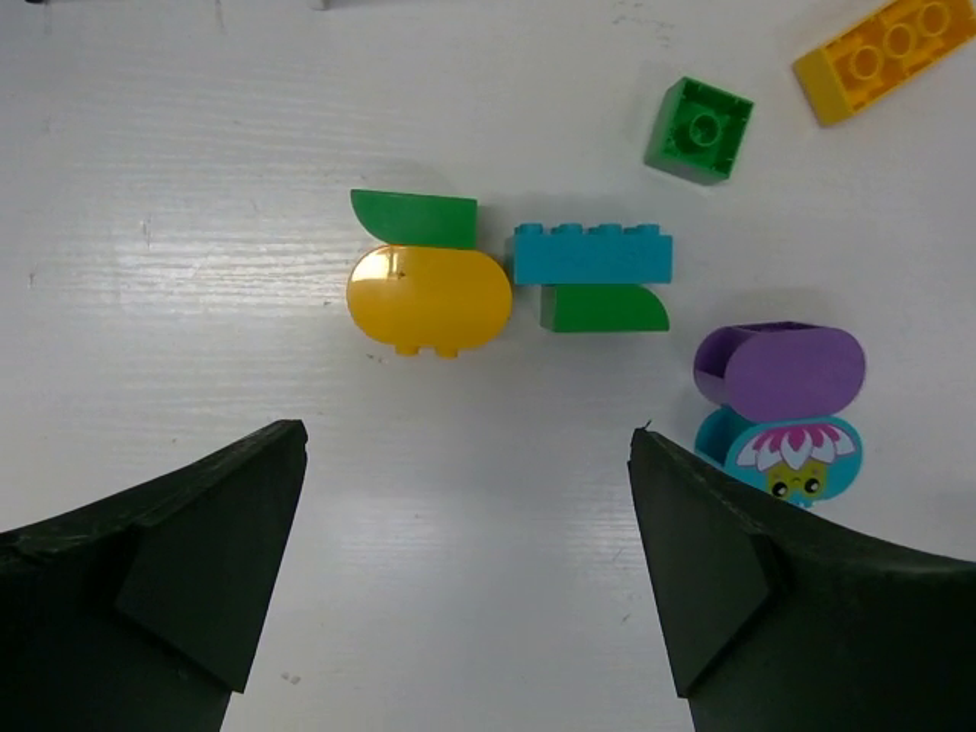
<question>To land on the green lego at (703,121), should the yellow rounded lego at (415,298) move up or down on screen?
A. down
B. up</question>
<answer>B. up</answer>
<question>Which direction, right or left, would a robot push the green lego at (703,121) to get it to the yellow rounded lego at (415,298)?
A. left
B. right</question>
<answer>A. left</answer>
